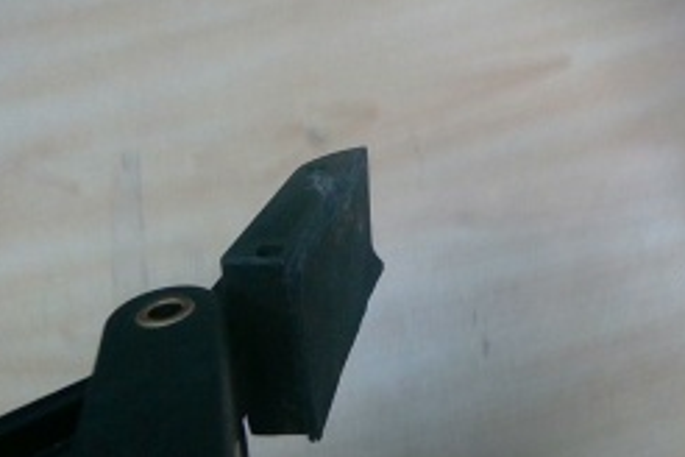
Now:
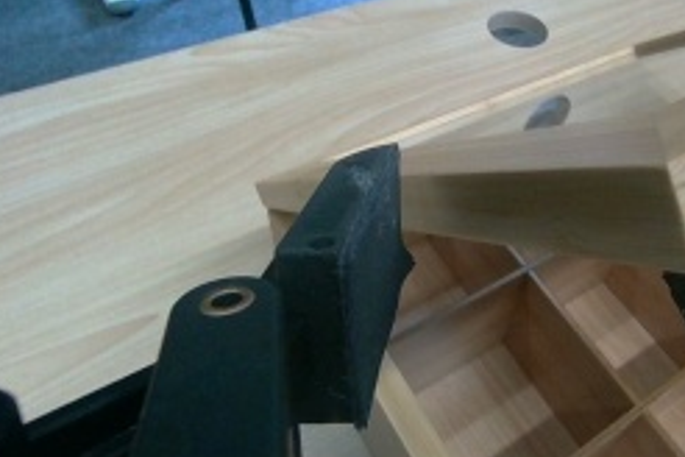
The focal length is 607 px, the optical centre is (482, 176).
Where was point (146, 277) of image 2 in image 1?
[549, 15]
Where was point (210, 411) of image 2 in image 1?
on the gripper
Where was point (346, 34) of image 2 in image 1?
out of view
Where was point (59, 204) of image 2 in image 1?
out of view
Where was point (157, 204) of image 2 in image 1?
out of view
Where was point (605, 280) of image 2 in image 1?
out of view
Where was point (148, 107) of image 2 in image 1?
out of view
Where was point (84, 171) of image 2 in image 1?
out of view
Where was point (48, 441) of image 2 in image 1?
on the gripper
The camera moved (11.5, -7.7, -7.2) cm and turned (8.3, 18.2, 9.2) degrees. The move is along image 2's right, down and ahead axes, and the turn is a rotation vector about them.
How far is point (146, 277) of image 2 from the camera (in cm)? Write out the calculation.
Match in image 1: (549, 15)
Lens distortion: small
Corrected for the turn = (549, 15) rotated by (-8.3, -18.2, -9.2) degrees = (336, 111)
Parallax in x = 336 − 146 = 190 px
Pixels from centre = 336 − 482 = -146 px
Depth = (focal length × move right − pixels from centre × move ahead) ÷ parallax = (607 × 11.5 − (-146) × (-7.2)) ÷ 190 = (6980.5 − 1051.2) ÷ 190 = 5929.3 ÷ 190 = 31.2 cm
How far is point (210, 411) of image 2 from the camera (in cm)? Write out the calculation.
Match in image 1: it moves with the camera, so can't triangulate
Depth by eye ≈ 5.3 cm
